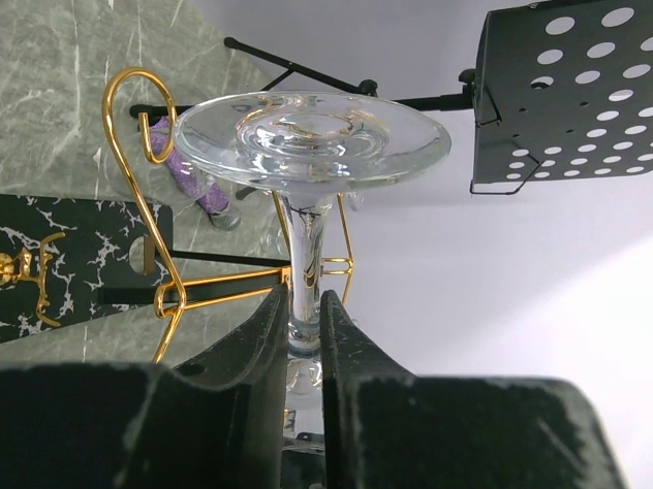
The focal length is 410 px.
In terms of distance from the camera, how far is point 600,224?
87.4 centimetres

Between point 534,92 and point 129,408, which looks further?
point 534,92

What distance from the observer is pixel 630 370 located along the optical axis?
849 mm

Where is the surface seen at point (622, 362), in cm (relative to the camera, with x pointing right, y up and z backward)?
(63.1, -25.2, -85.4)

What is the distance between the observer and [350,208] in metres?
1.048

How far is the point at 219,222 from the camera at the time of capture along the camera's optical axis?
69.6 cm

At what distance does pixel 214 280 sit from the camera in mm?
277

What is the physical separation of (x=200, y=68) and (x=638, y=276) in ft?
3.142

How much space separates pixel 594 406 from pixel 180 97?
102.5 centimetres

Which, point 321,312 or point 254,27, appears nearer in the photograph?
point 321,312

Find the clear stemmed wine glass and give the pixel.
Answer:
(310, 141)

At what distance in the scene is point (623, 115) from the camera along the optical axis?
0.482 metres

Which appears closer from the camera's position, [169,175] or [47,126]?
[47,126]

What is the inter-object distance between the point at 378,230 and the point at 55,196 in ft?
2.384

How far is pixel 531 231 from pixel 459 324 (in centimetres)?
27.0

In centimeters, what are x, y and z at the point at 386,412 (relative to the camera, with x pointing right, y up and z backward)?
(0.5, -1.3, -3.2)

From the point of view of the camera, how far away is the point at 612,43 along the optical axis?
0.373m

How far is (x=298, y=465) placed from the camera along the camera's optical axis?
0.269 meters
